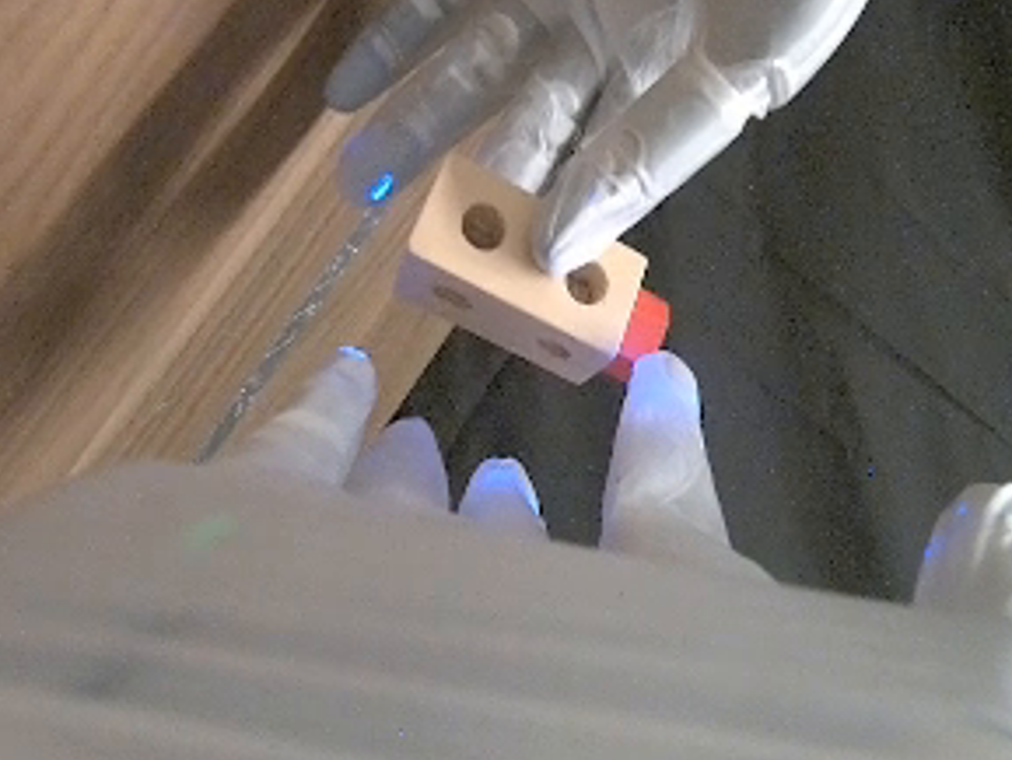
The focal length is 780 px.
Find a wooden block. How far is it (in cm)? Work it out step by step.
Pixel: (523, 264)
Edges: (413, 220), (630, 329)
Apparent size = sqrt((630 - 413)**2 + (329 - 220)**2) = 243 px
True size ~ 6.2 cm
Depth = focal length * true size / apparent size = 780 * 6.2 / 243 = 19.9 cm
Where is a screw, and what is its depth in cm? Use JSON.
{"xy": [642, 316], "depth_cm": 22.2}
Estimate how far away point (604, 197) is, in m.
0.194
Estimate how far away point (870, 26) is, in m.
0.717
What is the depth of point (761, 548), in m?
0.651
